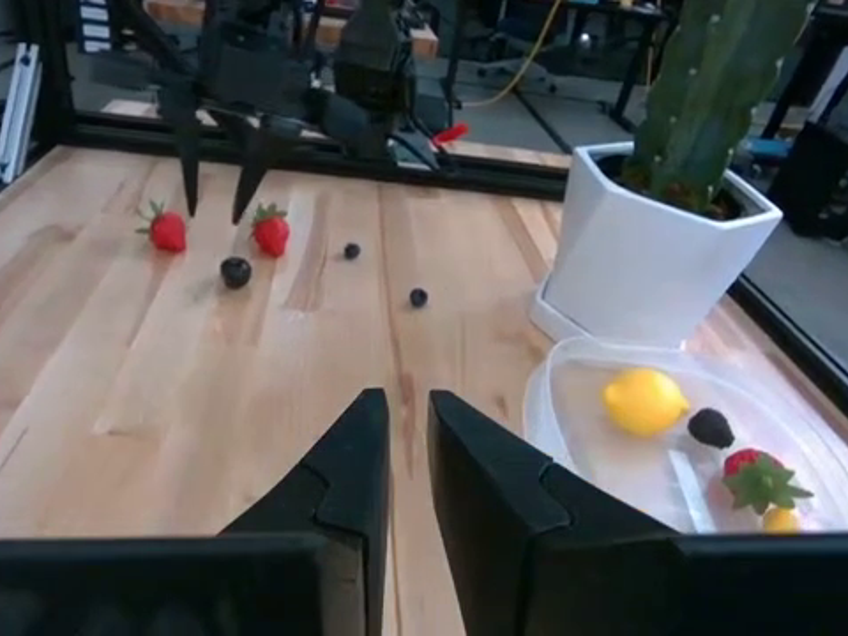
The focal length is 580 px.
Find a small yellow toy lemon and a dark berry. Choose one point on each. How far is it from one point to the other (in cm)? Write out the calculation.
Small yellow toy lemon: pixel (645, 403), depth ≈ 37.0 cm
Dark berry: pixel (234, 267), depth ≈ 46.6 cm
Offset across the image ≈ 30.1 cm
Depth offset = 46.6 − 37.0 = 9.6 cm
Straight-line distance = √(offset across the image² + depth offset²) = √(30.1² + 9.6²) = 31.6 cm
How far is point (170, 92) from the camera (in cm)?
37.6
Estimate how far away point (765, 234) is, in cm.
38.7
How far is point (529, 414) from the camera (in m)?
0.35
